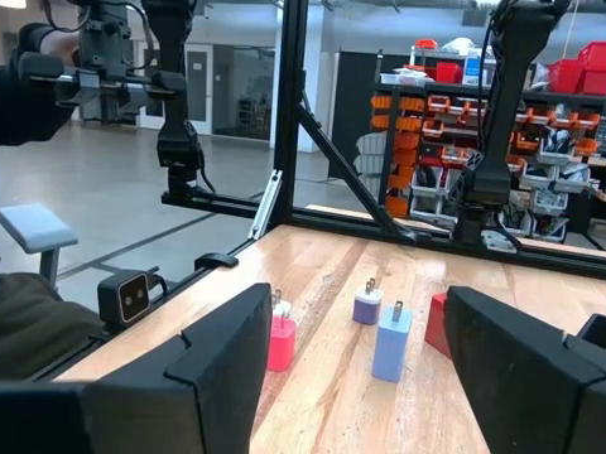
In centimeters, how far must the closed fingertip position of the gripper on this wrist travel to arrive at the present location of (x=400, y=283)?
51.1

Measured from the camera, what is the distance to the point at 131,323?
44.0 cm

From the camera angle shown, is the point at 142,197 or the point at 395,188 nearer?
the point at 395,188

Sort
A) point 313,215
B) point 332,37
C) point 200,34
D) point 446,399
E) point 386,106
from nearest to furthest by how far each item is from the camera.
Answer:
1. point 446,399
2. point 313,215
3. point 386,106
4. point 332,37
5. point 200,34

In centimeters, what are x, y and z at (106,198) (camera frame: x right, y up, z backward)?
(-160.8, 23.3, -339.7)

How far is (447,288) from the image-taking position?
59.5cm

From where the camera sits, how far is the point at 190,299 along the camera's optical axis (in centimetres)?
50.8

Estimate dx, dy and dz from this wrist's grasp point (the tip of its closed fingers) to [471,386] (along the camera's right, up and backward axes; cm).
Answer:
(2.3, -1.6, 2.0)

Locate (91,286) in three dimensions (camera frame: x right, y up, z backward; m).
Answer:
(-1.039, -0.295, -2.034)

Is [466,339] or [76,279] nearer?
[466,339]

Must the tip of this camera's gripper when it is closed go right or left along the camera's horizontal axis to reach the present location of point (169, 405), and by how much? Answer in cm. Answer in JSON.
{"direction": "left", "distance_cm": 3.0}

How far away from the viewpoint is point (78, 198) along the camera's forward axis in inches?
131.31

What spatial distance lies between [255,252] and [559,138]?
1808mm

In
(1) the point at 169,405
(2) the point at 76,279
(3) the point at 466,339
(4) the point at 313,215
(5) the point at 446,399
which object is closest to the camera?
(1) the point at 169,405

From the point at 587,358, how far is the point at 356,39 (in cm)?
471.9

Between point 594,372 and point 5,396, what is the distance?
0.240ft

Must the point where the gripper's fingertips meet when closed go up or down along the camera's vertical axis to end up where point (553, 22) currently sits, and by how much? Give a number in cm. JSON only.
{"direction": "up", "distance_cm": 31.8}

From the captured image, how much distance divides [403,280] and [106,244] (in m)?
2.35

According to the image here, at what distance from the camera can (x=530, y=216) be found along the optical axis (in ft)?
6.48

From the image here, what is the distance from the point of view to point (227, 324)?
79 mm

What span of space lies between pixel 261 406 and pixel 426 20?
4609 millimetres

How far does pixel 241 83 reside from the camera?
16.004ft

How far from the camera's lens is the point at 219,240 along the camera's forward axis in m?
2.78

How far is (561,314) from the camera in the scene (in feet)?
1.76

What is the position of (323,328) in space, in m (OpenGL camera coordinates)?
(0.024, -0.116, -0.466)

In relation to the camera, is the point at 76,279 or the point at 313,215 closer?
the point at 313,215

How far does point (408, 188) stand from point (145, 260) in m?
1.58
